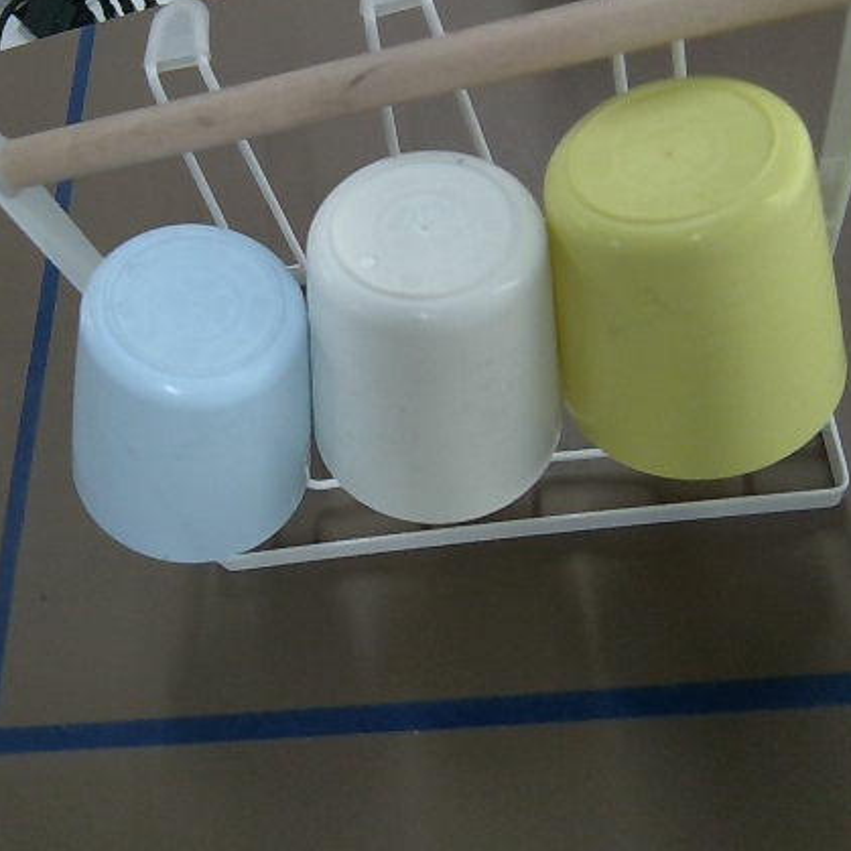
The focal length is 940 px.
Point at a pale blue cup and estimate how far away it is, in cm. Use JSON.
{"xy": [189, 441], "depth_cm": 23.4}
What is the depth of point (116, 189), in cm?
49.0
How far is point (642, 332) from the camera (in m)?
0.218
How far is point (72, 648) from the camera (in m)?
0.381
